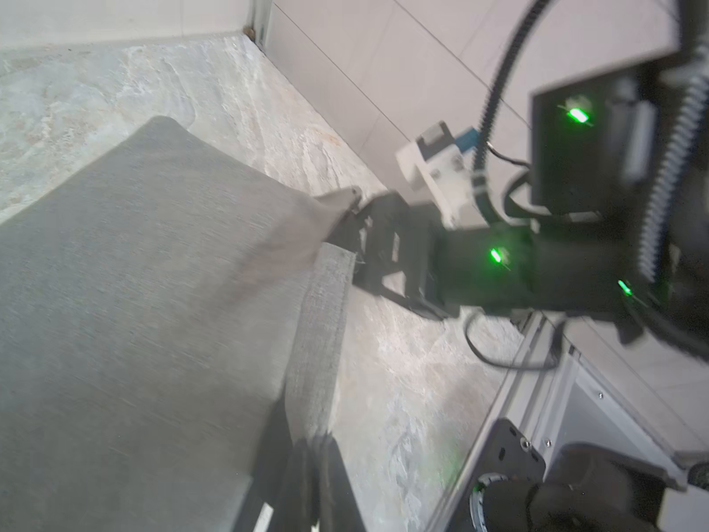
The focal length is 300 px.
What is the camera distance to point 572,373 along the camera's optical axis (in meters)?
0.51

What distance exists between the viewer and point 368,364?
0.35 m

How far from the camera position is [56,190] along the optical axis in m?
0.27

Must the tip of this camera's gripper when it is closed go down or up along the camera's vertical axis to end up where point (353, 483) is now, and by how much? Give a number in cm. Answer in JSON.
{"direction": "down", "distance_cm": 14.5}

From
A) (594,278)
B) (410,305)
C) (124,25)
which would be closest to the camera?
(594,278)

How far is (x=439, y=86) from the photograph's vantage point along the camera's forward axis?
482 millimetres

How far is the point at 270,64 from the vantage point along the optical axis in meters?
0.55

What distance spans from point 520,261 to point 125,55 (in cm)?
56.5

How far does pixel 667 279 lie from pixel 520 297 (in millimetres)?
59

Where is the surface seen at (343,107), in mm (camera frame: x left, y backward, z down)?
(25, -586, -288)

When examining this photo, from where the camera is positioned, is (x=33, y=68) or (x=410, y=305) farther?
(x=33, y=68)

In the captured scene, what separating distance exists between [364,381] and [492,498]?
0.16m

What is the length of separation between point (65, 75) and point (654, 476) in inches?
27.84

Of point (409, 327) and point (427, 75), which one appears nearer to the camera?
point (409, 327)

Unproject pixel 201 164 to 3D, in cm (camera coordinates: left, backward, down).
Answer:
(20.0, -36.6, -12.3)

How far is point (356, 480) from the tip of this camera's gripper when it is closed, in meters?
0.24

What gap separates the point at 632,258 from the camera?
0.15 meters

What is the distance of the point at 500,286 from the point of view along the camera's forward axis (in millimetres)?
198

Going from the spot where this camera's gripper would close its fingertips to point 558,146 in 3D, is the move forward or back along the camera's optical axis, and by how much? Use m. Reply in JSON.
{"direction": "forward", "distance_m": 0.070}

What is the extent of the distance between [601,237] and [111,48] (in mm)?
603

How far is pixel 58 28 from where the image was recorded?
1.140 feet

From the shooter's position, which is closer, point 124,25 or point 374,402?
point 374,402

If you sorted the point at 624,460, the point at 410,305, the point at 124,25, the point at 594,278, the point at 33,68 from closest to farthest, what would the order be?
the point at 594,278, the point at 410,305, the point at 624,460, the point at 33,68, the point at 124,25

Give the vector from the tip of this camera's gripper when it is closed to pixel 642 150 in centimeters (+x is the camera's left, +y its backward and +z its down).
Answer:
(-13.6, -5.4, -10.0)

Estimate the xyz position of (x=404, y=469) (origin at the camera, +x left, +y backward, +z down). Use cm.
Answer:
(-5.0, -31.5, 20.0)

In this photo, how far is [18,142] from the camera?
0.929 ft

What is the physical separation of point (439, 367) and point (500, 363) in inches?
4.36
